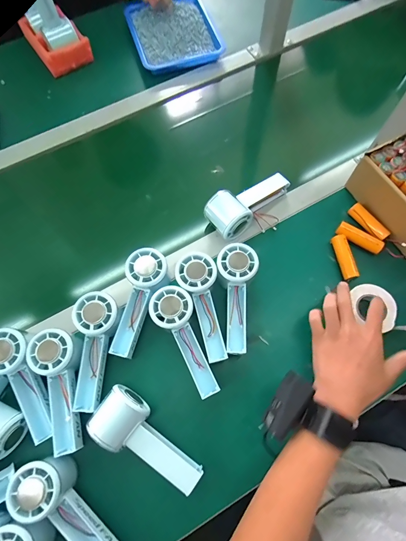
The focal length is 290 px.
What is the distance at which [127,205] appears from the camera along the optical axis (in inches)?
48.22

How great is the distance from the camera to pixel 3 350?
36.5 centimetres

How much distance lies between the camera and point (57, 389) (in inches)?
14.86

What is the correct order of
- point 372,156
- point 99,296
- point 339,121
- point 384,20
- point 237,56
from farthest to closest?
point 339,121, point 384,20, point 237,56, point 372,156, point 99,296

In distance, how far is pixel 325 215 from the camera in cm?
49.5

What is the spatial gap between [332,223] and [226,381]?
0.309m

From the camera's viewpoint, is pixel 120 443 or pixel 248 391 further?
pixel 248 391

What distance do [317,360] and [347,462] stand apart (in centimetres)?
14.9

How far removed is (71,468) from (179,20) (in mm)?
854

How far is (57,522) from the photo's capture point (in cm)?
31.6

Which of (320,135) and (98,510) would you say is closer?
(98,510)

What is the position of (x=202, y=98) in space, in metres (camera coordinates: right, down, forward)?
(-0.001, -0.568, 0.991)

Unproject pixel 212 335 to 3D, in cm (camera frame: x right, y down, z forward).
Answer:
(1.3, 9.3, 40.8)

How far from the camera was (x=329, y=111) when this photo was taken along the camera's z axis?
1.304 meters

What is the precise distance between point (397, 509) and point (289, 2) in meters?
0.802

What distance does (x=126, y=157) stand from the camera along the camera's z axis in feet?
3.669

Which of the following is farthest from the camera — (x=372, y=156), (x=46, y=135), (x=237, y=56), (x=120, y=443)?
(x=237, y=56)

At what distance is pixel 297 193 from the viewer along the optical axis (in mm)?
510

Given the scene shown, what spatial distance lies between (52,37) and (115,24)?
13.9 cm

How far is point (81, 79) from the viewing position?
2.184ft

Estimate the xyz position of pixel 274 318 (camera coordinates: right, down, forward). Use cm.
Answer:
(10.8, 7.3, 43.7)

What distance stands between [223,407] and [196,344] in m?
0.100

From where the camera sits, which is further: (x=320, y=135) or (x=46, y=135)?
(x=320, y=135)
